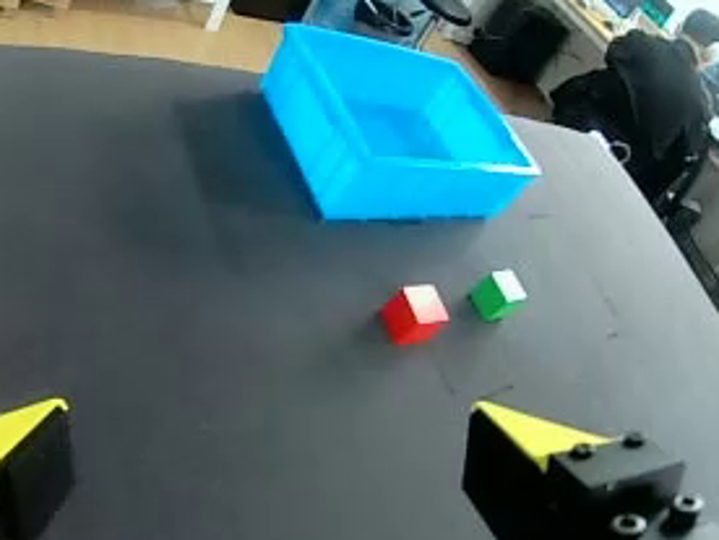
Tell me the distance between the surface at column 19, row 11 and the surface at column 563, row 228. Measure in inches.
66.2 in
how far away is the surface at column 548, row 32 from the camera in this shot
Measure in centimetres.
280.0 cm
